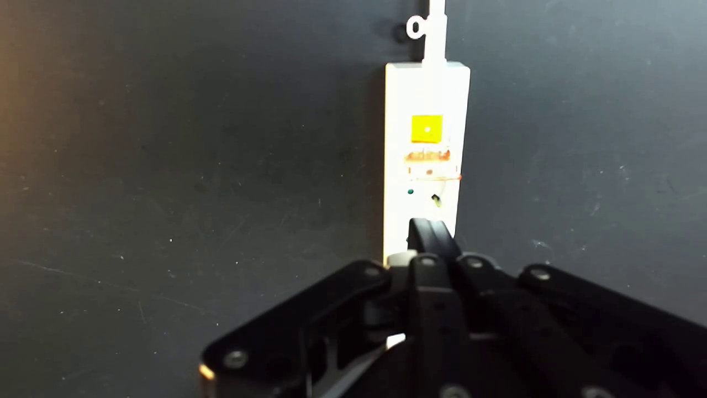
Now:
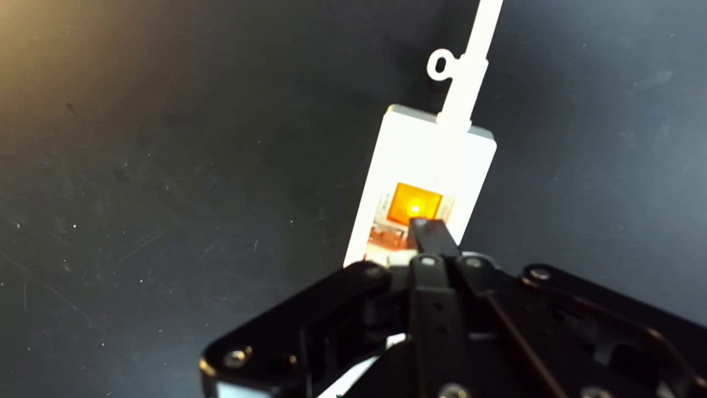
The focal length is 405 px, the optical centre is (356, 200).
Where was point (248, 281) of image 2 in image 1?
[320, 232]
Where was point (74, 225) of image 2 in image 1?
[170, 240]
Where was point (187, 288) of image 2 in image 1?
[274, 254]
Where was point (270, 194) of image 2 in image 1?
[320, 161]
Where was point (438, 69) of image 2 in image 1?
[415, 30]
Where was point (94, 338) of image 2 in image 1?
[208, 322]
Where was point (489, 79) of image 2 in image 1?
[451, 27]
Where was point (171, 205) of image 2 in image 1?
[246, 196]
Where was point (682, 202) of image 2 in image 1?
[594, 72]
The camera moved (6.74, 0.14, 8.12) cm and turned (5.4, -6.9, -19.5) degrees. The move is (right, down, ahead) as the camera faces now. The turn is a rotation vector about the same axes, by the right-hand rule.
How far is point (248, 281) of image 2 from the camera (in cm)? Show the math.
Match in image 1: (320, 232)
Lens distortion: small
Without the rotation = (320, 232) rotated by (-5.4, 6.9, 19.5) degrees = (353, 264)
Disparity in x = 353 - 248 = 105 px
Pixels from centre = 353 - 356 = -3 px
Depth = (focal length * move right - pixels from centre * move ahead) / disparity = (405 * 6.74 - (-3) * 8.12) / 105 = (2729.7 - (-24.36)) / 105 = 2754.06 / 105 = 26.2 cm
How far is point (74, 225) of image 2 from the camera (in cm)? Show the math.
Match in image 1: (170, 240)
Lens distortion: small
Without the rotation = (170, 240) rotated by (-5.4, 6.9, 19.5) degrees = (216, 221)
Disparity in x = 216 - 74 = 142 px
Pixels from centre = 216 - 356 = -140 px
Depth = (focal length * move right - pixels from centre * move ahead) / disparity = (405 * 6.74 - (-140) * 8.12) / 142 = (2729.7 - (-1136.8)) / 142 = 3866.5 / 142 = 27.2 cm
